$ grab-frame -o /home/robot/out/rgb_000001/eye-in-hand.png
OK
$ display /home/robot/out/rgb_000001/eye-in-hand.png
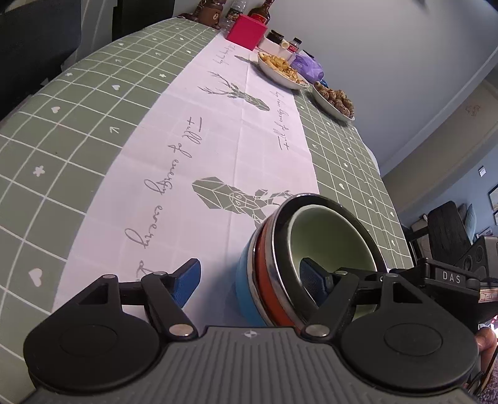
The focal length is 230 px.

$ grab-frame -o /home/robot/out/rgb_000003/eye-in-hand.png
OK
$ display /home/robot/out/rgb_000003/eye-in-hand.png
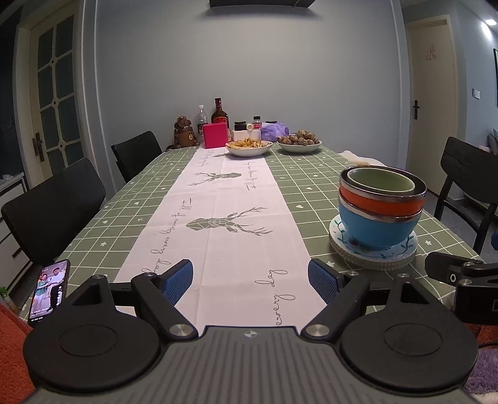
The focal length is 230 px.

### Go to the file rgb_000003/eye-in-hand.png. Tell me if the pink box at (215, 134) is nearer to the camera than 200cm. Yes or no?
Yes.

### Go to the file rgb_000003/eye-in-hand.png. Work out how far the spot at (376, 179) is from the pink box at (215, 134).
91.3cm.

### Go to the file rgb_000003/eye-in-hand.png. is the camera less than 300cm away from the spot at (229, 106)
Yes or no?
Yes.

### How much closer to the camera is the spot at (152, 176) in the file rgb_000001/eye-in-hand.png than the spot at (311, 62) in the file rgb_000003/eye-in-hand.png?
94.4cm.

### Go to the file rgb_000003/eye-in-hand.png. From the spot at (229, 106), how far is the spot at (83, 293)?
133.5cm.

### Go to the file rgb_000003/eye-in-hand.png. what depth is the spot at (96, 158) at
129.0cm.

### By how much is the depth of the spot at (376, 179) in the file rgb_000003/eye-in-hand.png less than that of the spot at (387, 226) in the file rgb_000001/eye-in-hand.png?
15.1cm.

